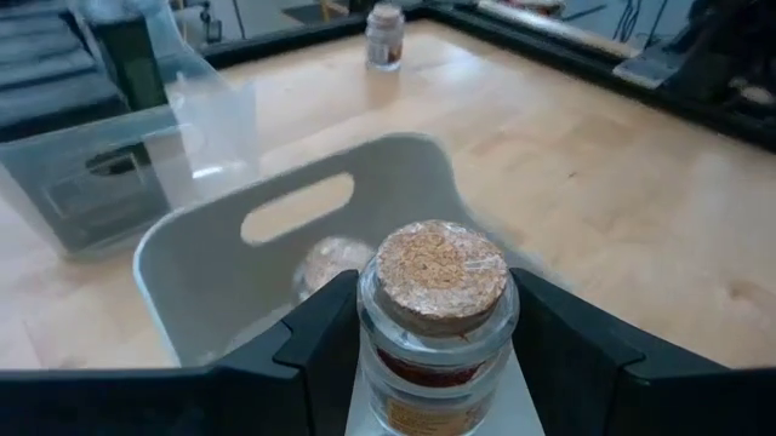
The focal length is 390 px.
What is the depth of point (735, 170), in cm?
35.1
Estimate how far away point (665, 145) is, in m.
0.37
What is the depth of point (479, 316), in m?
0.08
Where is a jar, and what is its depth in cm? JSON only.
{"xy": [438, 290], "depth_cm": 8.4}
